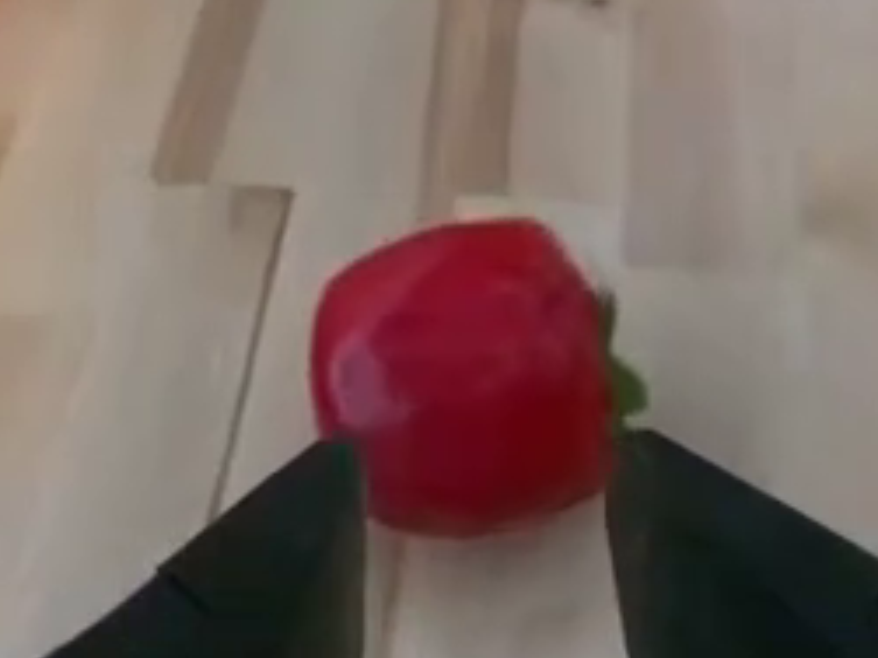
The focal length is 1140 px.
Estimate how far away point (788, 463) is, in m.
0.247
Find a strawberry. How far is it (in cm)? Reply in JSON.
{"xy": [477, 397], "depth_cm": 20.3}
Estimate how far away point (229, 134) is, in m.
0.322
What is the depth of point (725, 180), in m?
0.293
